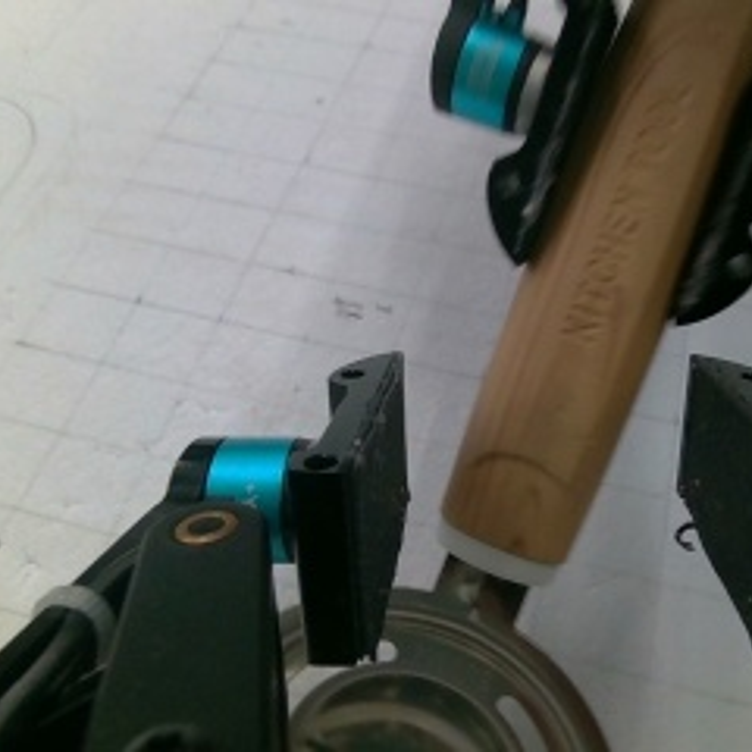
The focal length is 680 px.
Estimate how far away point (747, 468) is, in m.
0.081
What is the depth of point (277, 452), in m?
0.079
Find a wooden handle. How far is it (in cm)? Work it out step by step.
Location: (587, 318)
Endpoints: (547, 240), (673, 289)
Apparent size = sqrt((673 - 547)^2 + (289 - 240)^2) = 135 px
Real size ≈ 1.9 cm
Distance = focal length * real size / apparent size = 680 * 1.9 / 135 = 9.6 cm
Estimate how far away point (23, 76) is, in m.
0.224
